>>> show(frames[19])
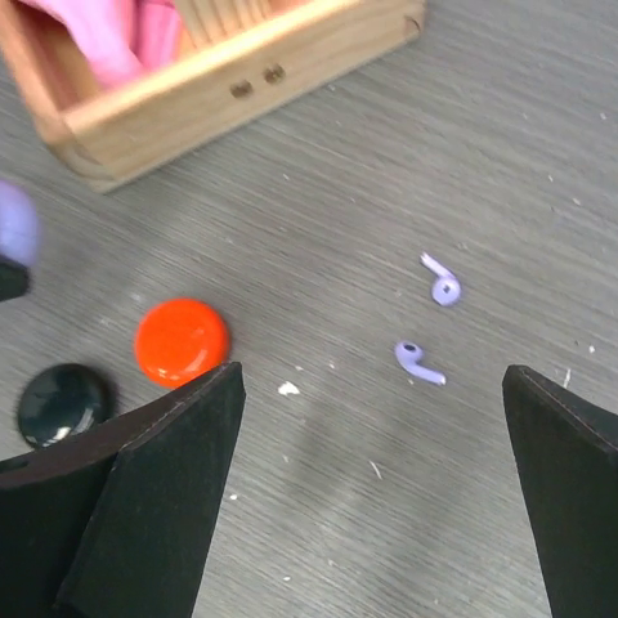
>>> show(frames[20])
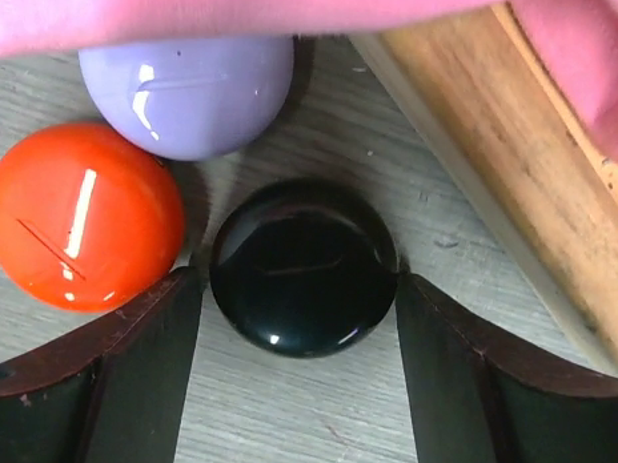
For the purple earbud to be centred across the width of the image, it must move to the right.
